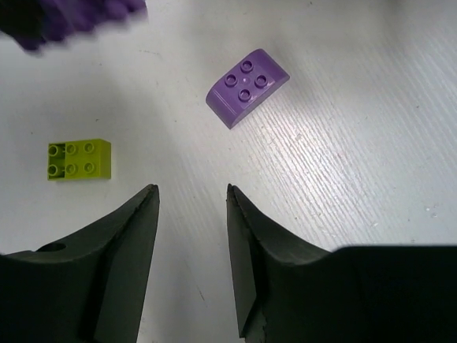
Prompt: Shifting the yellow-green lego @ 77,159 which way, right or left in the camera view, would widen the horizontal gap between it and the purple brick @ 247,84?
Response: Left

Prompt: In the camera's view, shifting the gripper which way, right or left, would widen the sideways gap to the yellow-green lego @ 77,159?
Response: Right

